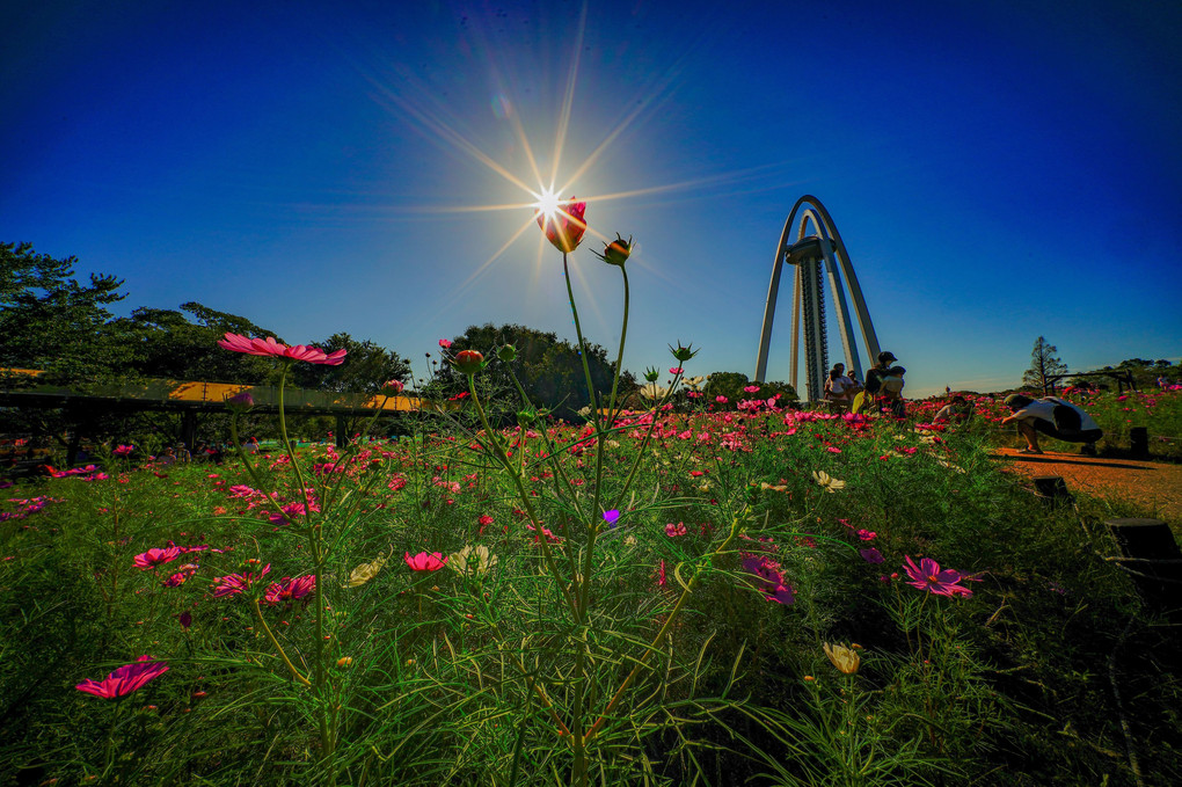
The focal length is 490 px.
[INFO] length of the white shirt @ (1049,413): 0.77m
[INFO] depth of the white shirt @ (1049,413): 4.45m
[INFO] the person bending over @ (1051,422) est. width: 0.53m
